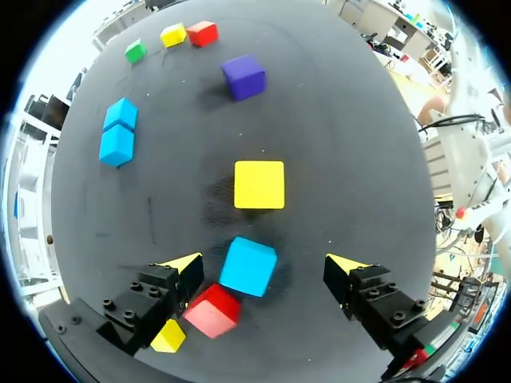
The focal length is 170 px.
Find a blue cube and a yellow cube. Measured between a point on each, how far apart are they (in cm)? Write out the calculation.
Blue cube: at (251, 261), depth: about 9.9 cm
Yellow cube: at (258, 179), depth: about 10.2 cm
Offset in the image plane: about 5.1 cm
Depth offset = 10.2 - 9.9 = 0.3 cm
Distance = sqrt(offset in the image plane^2 + depth offset^2) = sqrt(5.1^2 + 0.3^2) = 5.1 cm
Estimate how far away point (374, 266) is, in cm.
6.9
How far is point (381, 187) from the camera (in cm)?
13.4
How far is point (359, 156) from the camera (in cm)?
13.7
